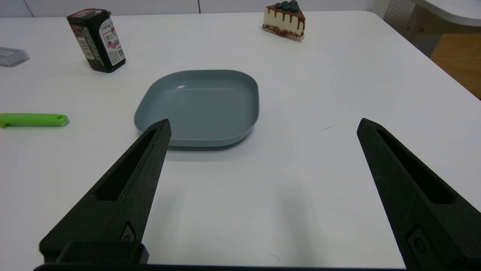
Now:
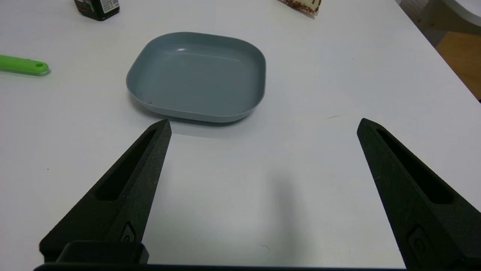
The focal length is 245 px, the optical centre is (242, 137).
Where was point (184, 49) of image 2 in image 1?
[183, 86]
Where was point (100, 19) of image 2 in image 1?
[109, 71]
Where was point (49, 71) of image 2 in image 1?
[68, 122]
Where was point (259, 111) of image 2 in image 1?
[256, 131]
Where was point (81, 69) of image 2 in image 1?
[95, 115]
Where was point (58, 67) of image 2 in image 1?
[75, 117]
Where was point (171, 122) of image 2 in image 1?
[176, 151]
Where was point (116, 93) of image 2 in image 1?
[126, 133]
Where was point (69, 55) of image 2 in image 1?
[84, 105]
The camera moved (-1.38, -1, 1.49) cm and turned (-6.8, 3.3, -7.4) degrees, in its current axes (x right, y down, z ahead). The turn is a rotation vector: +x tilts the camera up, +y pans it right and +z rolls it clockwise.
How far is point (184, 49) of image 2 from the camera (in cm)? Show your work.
Same point in image 1: (183, 86)
Lens distortion: small
With the camera's turn undone = (183, 86) rotated by (6.8, -3.3, 7.4) degrees = (175, 45)
Parallax in x = 175 - 184 = -9 px, too small to triangulate
Estimated depth ≈ 29.5 cm
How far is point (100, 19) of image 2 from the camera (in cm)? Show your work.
Same point in image 1: (109, 71)
Lens distortion: small
With the camera's turn undone = (109, 71) rotated by (6.8, -3.3, 7.4) degrees = (96, 17)
Parallax in x = 96 - 100 = -4 px, too small to triangulate
Estimated depth ≈ 33.2 cm
